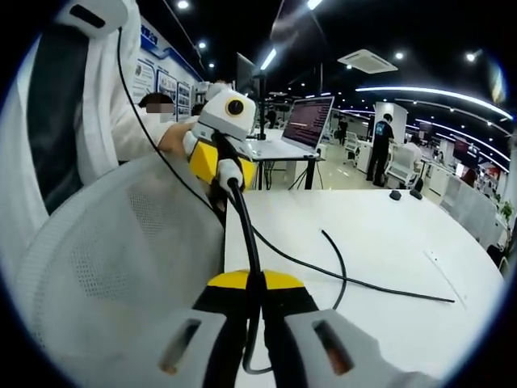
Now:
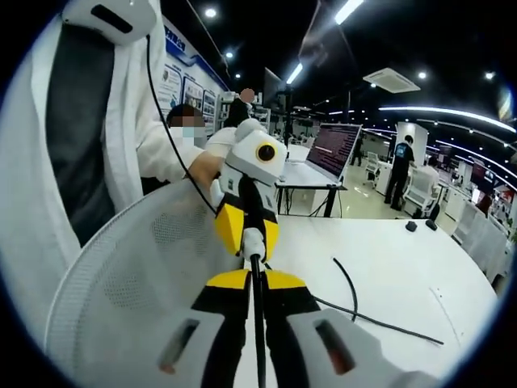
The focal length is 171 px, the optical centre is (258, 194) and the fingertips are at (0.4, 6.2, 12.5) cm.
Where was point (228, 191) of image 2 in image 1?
[201, 136]
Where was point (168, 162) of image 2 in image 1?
[141, 138]
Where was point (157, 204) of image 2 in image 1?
[131, 174]
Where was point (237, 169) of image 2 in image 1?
[208, 125]
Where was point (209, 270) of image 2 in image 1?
[191, 250]
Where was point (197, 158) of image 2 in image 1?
[168, 129]
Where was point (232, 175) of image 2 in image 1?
[204, 129]
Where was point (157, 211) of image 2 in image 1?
[132, 180]
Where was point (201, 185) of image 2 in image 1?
[174, 156]
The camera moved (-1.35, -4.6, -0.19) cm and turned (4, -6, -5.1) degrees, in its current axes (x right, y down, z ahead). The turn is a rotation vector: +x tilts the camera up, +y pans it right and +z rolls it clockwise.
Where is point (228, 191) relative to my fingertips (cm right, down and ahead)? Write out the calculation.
Same point in image 1: (201, 136)
Lens distortion: too large to triangulate
Depth by eye ≈ 18.6 cm
Right of the camera = (x - centre x) · depth / focal length = (228 - 258) · 18.6 / 171 = -3.3 cm
Down from the camera = (y - centre y) · depth / focal length = (191 - 194) · 18.6 / 171 = -0.3 cm
Offset = (right, down, depth) - fingertips = (-3.3, -0.3, 18.6) - (0.4, 6.2, 12.5) = (-3.7, -6.5, 6.1) cm
If I closed now, would that point be between the fingertips? no
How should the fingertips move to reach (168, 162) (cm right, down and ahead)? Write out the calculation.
Same point in image 1: (141, 138)
Lens distortion: too large to triangulate
Depth by eye ≈ 28.6 cm
Right of the camera ≈ -16.9 cm
Down from the camera ≈ -6.2 cm
Offset = (right, down, depth) - fingertips = (-16.9, -6.2, 28.6) - (0.4, 6.2, 12.5) = (-17.3, -12.4, 16.1) cm
If I closed now, would that point be between the fingertips? no
